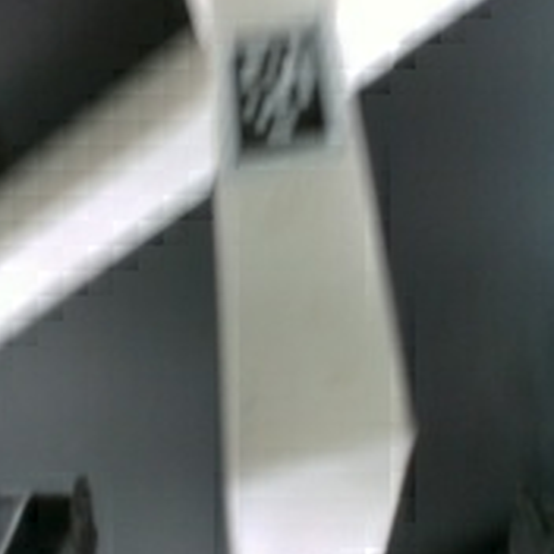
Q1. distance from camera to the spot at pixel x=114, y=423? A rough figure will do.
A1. 0.31 m from the camera.

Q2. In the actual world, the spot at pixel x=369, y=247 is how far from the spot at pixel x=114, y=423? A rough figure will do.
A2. That's roughly 0.25 m.

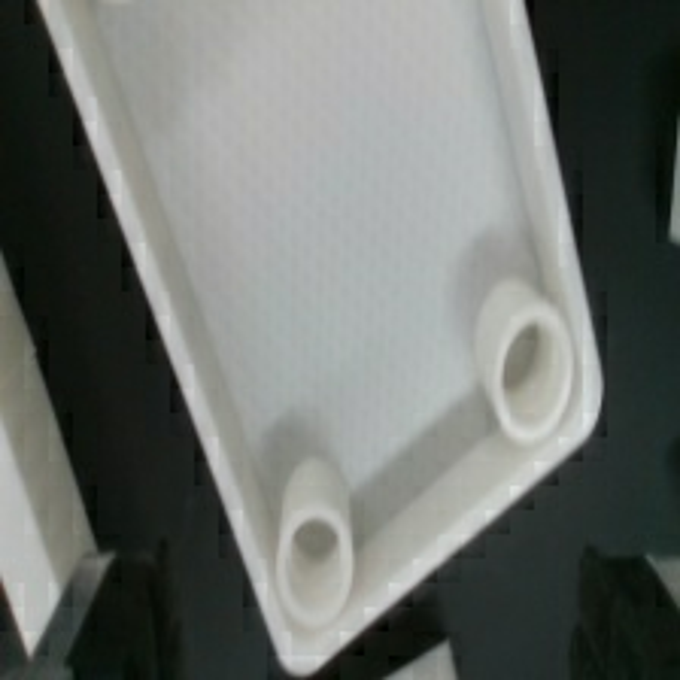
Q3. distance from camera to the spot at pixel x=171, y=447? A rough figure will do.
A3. 0.22 m from the camera.

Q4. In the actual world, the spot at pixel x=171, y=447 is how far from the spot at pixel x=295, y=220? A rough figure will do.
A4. That's roughly 0.08 m.

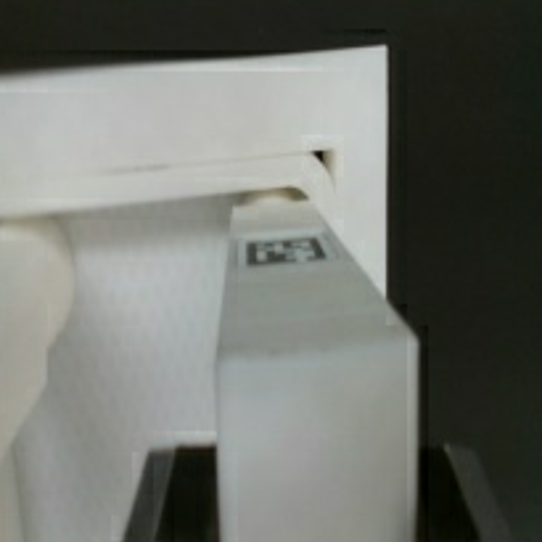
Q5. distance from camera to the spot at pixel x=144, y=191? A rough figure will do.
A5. 0.16 m from the camera.

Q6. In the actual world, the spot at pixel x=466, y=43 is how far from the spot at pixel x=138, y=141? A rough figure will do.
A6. That's roughly 0.14 m.

